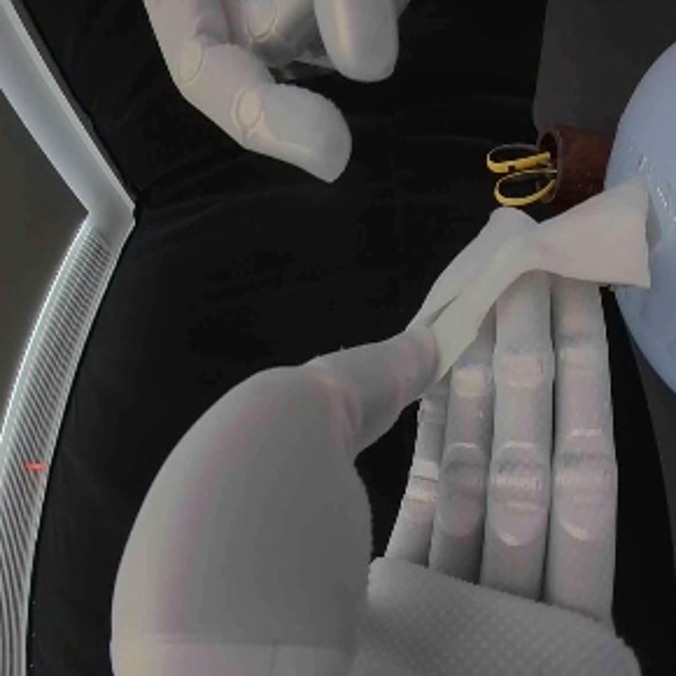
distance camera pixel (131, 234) approximately 125.4 cm
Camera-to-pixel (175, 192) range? approximately 124.9 cm
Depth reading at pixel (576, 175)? approximately 30.9 cm
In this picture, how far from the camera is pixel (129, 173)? approximately 120.8 cm
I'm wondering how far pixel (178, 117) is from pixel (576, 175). approximately 124.8 cm
